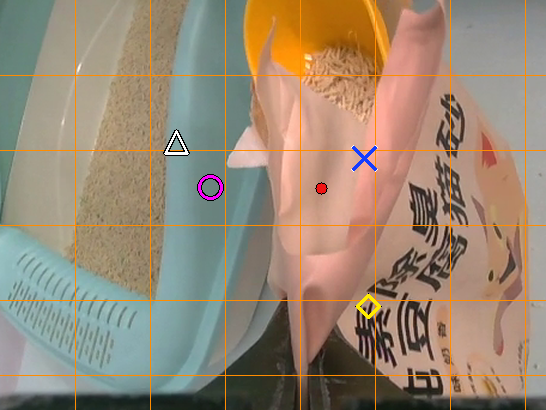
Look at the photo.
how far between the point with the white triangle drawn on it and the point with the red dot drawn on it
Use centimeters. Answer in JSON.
{"answer_cm": 23.3}

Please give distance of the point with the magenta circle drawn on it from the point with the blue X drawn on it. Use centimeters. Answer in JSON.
{"answer_cm": 23.9}

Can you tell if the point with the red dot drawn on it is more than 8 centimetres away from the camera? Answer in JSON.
{"answer": true}

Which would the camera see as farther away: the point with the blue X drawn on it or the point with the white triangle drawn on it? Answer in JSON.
{"answer": "point with the white triangle drawn on it"}

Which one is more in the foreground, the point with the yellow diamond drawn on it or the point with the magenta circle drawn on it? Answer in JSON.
{"answer": "point with the yellow diamond drawn on it"}

